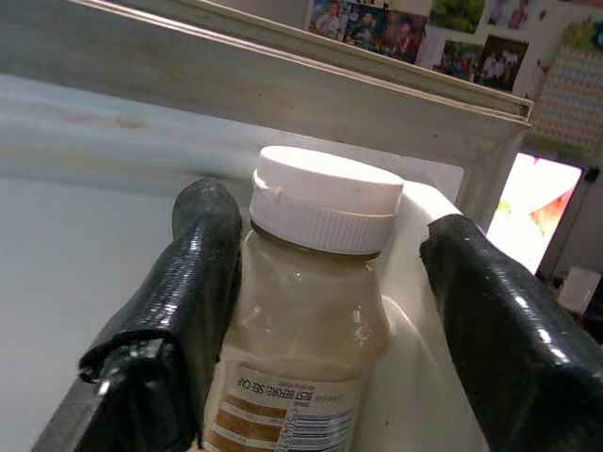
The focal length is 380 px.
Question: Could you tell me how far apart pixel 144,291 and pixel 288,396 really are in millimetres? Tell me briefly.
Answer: The real-world distance between pixel 144,291 and pixel 288,396 is approximately 49 millimeters.

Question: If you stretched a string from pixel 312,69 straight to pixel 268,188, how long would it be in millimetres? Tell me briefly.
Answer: Taking depth into account, pixel 312,69 and pixel 268,188 are 68 millimeters apart.

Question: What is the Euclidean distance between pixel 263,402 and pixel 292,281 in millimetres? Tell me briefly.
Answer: A string stretched from pixel 263,402 to pixel 292,281 would measure 33 millimeters.

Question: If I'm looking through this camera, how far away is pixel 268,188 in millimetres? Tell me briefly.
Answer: Pixel 268,188 sits 88 millimeters from the camera.

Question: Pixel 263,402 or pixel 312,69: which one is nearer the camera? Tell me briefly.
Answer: Weighing pixel 263,402 against pixel 312,69 for camera distance, the nearer is pixel 263,402.

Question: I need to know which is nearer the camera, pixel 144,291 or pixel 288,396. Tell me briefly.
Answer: Between pixel 144,291 and pixel 288,396, the one more in the foreground is pixel 144,291.

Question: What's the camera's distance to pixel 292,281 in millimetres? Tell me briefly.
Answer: The distance between the lens and pixel 292,281 is 85 millimeters.

